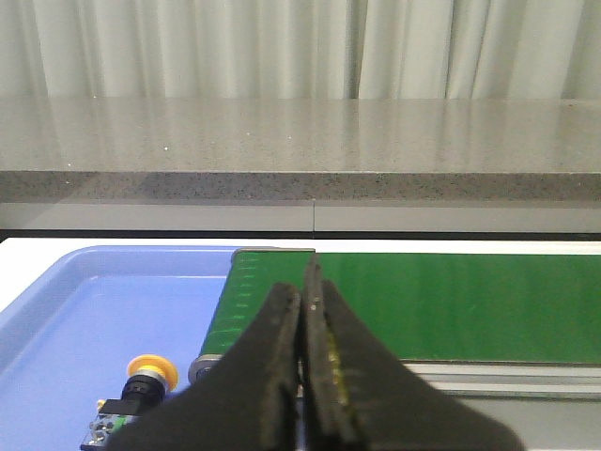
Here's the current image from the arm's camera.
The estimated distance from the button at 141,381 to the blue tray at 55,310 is 17.3cm.
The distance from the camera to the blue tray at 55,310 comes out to 45.2cm.
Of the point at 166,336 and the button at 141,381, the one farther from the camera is the point at 166,336.
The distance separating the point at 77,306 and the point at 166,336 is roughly 10.9cm.
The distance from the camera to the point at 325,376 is 7.2cm.
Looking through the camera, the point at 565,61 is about 102.2cm away.
